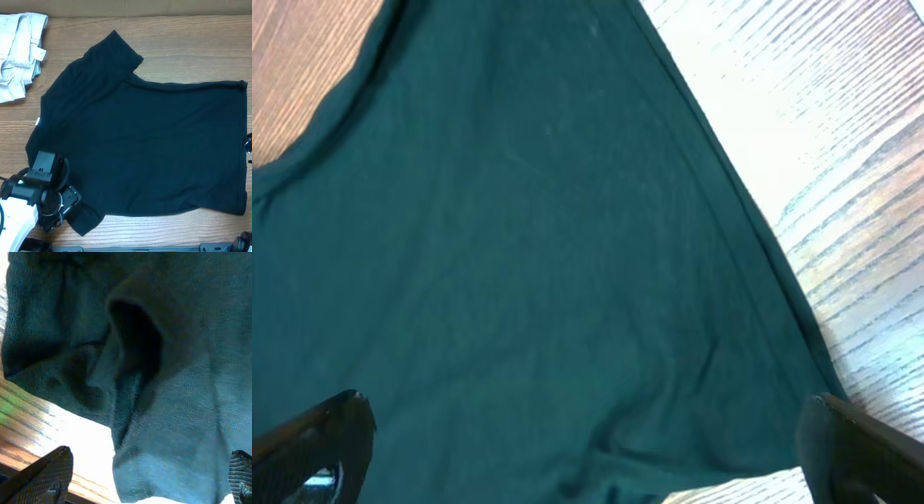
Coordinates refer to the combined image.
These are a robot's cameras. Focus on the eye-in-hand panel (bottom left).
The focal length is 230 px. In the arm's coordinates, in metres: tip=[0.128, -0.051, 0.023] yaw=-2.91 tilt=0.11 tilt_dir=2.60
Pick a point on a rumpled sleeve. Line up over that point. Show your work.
Rumpled sleeve: pixel (166, 426)
Where the gripper would land: (146, 411)
Error right in the picture ≈ 0.012 m
Error up in the picture ≈ -0.012 m
Picture right, in the arm's axes = (cos(yaw), sin(yaw)) = (cos(-2.91), sin(-2.91)) = (-0.973, -0.230)
Picture up, in the arm's axes = (-sin(yaw), cos(yaw)) = (0.230, -0.973)
Move = error right × picture right + error up × picture up = 0.012 × (-0.973, -0.230) + (-0.012) × (0.230, -0.973) = (-0.014, 0.009) m
Target = tip + move = (0.128, -0.051) + (-0.014, 0.009) = (0.114, -0.042) m
Length of the move = √((-0.014)² + 0.009²) = 0.017 m
Lined up before moving (within 0.02 m)? 0.017 < 0.02, so yes
